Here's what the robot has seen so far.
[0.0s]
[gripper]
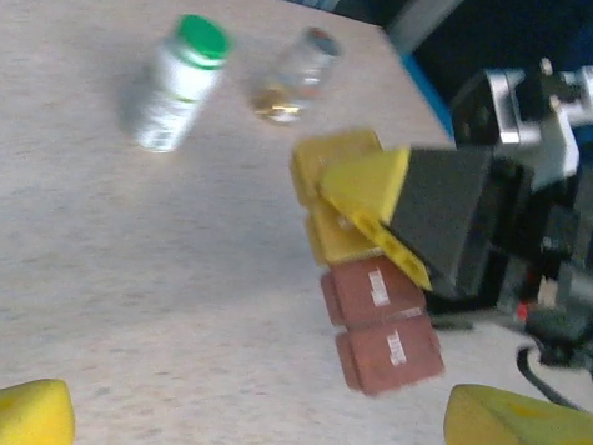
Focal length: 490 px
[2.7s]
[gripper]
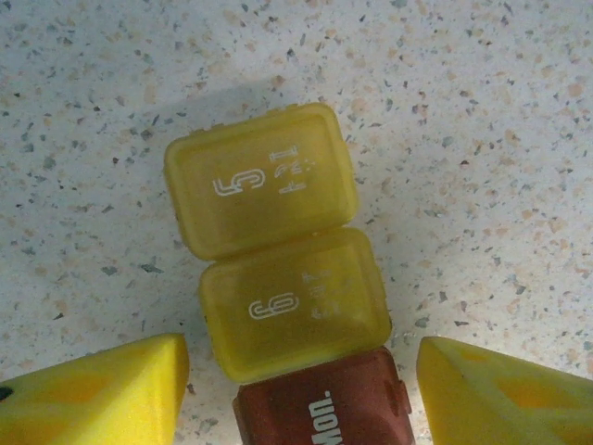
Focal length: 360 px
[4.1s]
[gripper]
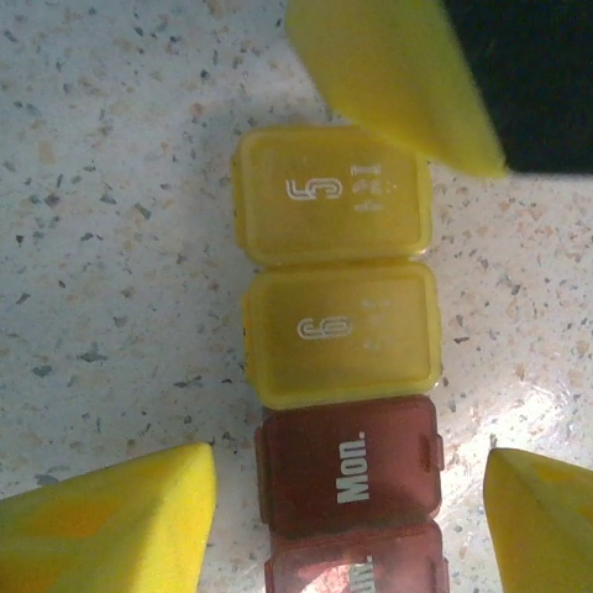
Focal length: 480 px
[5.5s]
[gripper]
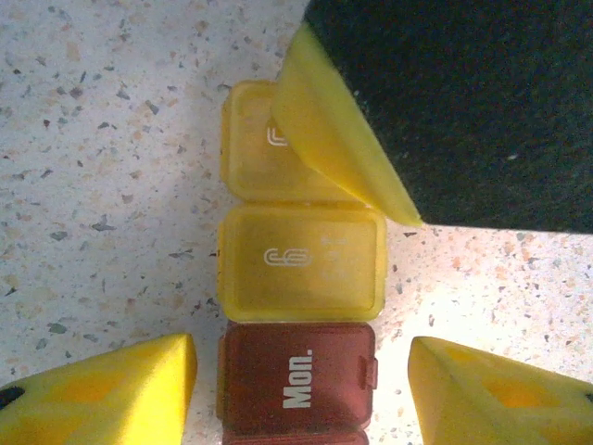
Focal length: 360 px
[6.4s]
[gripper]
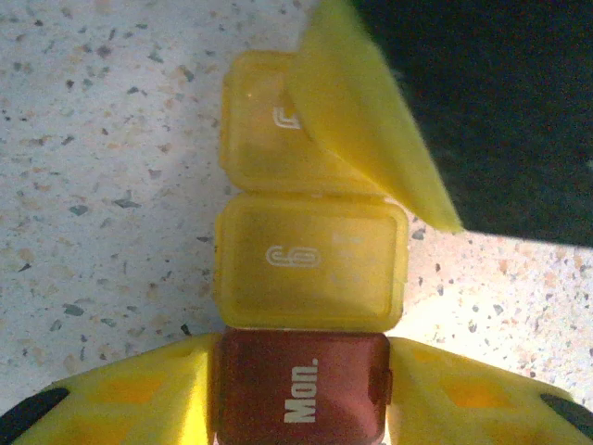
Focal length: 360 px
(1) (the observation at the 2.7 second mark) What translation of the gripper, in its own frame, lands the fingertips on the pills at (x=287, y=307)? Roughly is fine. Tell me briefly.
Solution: 0.00m left, 0.02m up and 0.00m back in the hand's frame.
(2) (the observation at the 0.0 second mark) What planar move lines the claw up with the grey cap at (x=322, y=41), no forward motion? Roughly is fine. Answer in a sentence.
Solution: Translate 0.06m right and 0.02m up.
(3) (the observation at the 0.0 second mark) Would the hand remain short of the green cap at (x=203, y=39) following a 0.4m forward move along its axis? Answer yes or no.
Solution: No
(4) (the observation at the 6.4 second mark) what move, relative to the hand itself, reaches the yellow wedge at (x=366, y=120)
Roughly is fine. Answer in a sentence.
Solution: The move is 0.01m right, 0.06m up and 0.02m back.
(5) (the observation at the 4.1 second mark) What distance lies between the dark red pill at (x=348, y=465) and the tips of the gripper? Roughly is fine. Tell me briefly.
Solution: Around 0.01m, I'd say.
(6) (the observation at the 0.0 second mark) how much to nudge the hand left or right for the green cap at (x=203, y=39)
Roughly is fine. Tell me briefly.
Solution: Maybe 0.04m left.
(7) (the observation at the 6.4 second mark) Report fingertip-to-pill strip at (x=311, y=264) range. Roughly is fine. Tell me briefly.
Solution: 0.03m, roughly.
